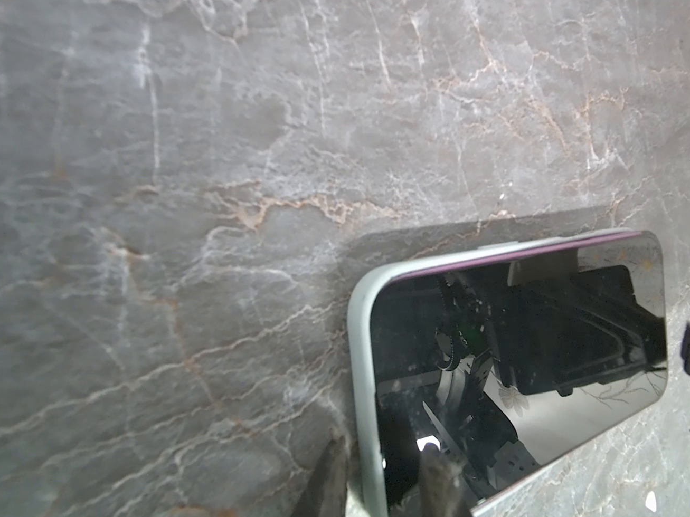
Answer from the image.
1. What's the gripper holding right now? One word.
Nothing
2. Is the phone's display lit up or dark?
The display is dark and just shows reflections.
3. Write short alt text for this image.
A smartphone in a pale case lies face up on a grey marbled surface with light veins.
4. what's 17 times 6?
17 times 6 is 102.
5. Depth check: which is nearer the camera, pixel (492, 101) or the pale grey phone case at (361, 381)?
The pale grey phone case at (361, 381) is closer to the camera.
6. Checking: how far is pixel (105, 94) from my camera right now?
0.078 metres, roughly.
